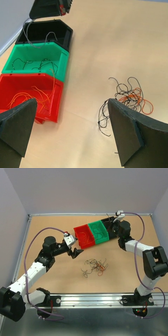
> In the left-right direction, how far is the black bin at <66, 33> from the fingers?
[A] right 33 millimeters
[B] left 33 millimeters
[B] left 33 millimeters
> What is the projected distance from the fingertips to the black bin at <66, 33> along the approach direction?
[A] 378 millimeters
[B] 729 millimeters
[A] 378 millimeters
